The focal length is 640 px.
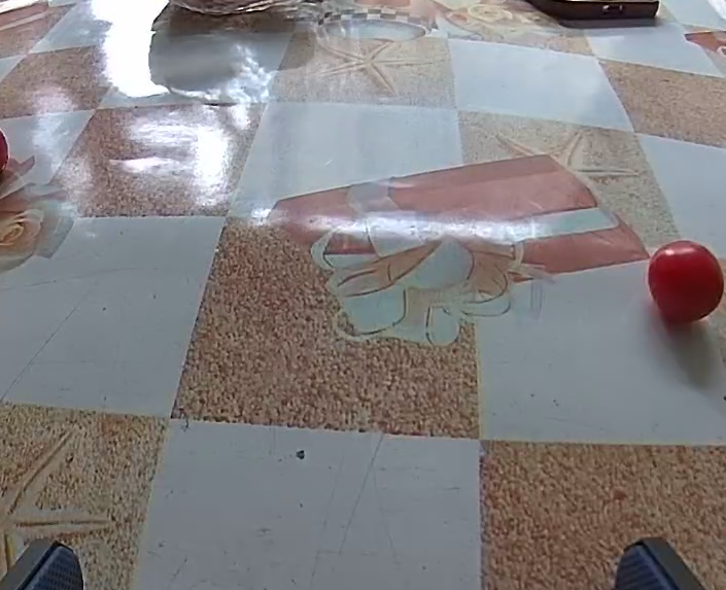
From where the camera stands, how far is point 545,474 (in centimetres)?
12.3

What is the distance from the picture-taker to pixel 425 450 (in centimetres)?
12.7

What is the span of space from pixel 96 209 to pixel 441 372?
0.371 ft

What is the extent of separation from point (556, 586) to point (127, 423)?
0.313ft

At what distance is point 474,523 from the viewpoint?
116 millimetres

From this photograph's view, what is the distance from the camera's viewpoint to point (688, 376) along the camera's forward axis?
0.140m

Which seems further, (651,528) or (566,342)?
(566,342)

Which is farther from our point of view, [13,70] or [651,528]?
[13,70]

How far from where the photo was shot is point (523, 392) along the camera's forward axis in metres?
0.137

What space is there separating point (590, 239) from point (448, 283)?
0.047 m

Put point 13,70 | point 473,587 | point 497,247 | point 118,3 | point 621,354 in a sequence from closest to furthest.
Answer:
point 473,587
point 621,354
point 497,247
point 13,70
point 118,3

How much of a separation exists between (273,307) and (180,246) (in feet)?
0.115

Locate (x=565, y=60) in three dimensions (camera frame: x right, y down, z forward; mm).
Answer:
(86, -102, 250)

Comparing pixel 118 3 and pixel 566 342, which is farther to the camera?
pixel 118 3

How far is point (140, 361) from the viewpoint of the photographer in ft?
0.462

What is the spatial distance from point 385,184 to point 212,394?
8.4cm

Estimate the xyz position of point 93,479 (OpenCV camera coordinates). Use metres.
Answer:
(-0.057, 0.038, 0.120)

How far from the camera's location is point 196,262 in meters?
0.163

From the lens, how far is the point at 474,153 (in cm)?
19.8

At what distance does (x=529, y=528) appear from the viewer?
4.53 inches

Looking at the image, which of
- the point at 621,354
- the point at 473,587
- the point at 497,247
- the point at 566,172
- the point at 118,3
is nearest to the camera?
the point at 473,587

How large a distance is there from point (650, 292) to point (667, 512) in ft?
0.208

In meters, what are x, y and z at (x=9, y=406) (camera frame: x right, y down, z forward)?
(-0.083, 0.024, 0.131)
